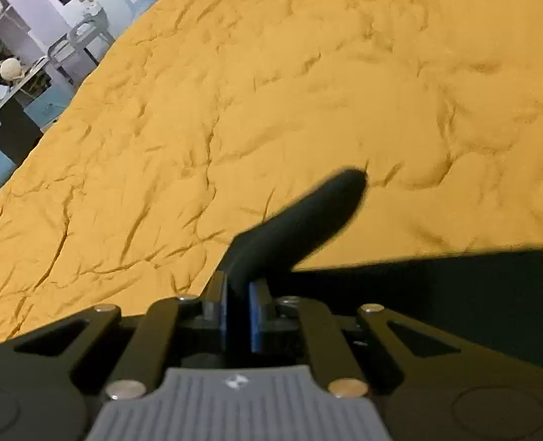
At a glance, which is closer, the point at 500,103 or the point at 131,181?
the point at 500,103

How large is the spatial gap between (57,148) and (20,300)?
53.0 cm

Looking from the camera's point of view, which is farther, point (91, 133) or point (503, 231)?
point (91, 133)

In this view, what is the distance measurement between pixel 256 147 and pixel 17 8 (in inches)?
80.57

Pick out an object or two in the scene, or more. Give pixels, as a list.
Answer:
- smooth black pants (419, 306)

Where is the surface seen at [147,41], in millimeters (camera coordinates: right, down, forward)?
(-428, -623, 1167)

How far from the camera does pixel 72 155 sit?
0.861 m

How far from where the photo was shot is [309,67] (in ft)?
1.931

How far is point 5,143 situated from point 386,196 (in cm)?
248.3

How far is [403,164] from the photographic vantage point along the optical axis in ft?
1.193

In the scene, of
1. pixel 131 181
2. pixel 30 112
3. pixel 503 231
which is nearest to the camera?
pixel 503 231

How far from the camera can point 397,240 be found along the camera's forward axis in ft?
1.010

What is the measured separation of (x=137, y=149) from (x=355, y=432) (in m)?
0.730

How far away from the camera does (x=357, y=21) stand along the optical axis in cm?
60.8

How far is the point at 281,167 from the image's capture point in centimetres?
45.6

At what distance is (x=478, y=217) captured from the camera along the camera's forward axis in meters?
0.281

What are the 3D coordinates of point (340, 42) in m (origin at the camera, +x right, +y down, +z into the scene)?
(0.122, -0.296, 0.584)

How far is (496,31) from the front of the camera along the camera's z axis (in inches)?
16.38
